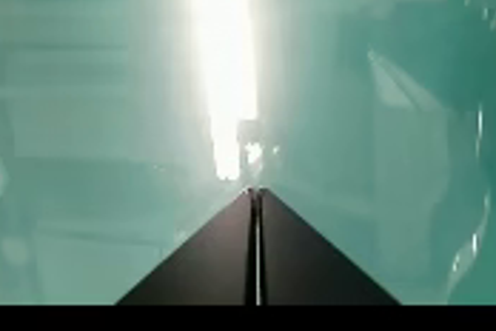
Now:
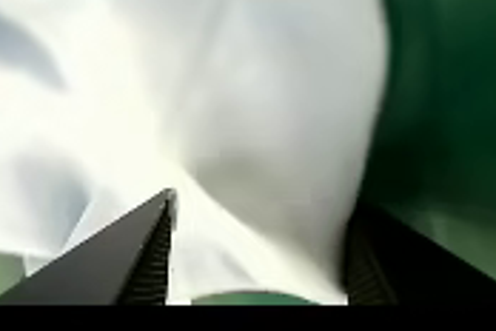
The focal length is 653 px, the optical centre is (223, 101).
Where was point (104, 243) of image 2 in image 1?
on the gripper
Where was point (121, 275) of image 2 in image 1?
on the gripper
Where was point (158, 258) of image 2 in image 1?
on the gripper
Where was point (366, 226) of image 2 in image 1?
on the gripper
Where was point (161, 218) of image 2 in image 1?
on the gripper
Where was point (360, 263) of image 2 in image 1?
on the gripper
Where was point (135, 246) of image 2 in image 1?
on the gripper
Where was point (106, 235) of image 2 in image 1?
on the gripper
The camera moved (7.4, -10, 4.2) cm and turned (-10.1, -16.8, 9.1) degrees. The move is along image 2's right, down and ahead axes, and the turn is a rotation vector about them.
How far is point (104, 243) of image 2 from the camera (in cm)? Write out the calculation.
Same point in image 1: it moves with the camera, so can't triangulate
Depth by eye ≈ 13.1 cm
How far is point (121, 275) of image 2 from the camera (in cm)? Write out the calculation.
Same point in image 1: it moves with the camera, so can't triangulate
Depth by eye ≈ 12.2 cm
